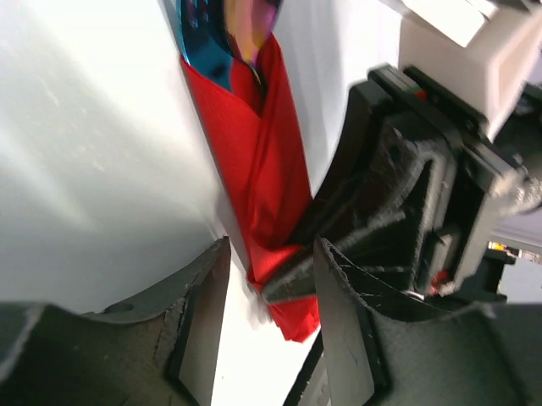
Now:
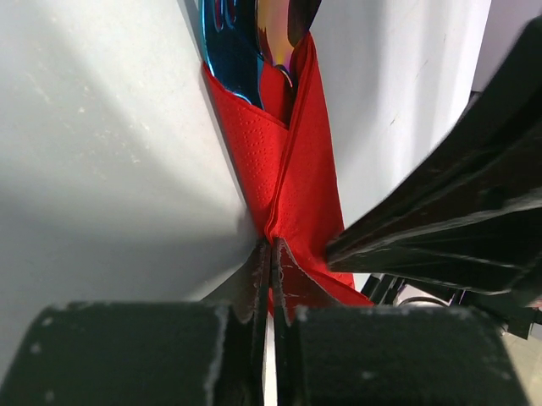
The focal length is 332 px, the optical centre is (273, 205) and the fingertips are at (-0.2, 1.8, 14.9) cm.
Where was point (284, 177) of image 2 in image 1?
[261, 163]
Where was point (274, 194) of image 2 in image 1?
[250, 178]
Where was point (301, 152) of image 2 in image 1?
[275, 140]
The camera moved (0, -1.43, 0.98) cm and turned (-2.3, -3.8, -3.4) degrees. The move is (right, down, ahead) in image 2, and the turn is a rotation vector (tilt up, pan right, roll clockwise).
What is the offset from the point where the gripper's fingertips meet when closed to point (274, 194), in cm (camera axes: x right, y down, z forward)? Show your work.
Same point in image 1: (250, 178)
Lens distortion: small
Without the rotation = (250, 178) rotated by (2.3, 3.8, 3.4) degrees = (274, 164)
Parallax in y = 164 − 194 = -30 px
Pixels from centre = 164 − 205 = -41 px
Depth = (focal length × move down − pixels from centre × move ahead) ÷ parallax = (332 × (-1.43) − (-41) × 0.98) ÷ (-30) = (-474.76 − (-40.18)) ÷ (-30) = -434.58 ÷ (-30) = 14.5 cm
Right of the camera = (x − centre x) × depth ÷ focal length = (274 − 273) × 14.5 ÷ 332 = 0.0 cm
Down from the camera = (y − centre y) × depth ÷ focal length = (194 − 205) × 14.5 ÷ 332 = -0.5 cm
From the fingertips = (right, down, depth) − fingertips = (0.0, -0.5, 14.5) − (-0.2, 1.8, 14.9) = (0.2, -2.3, -0.4) cm
Between the fingers? maybe
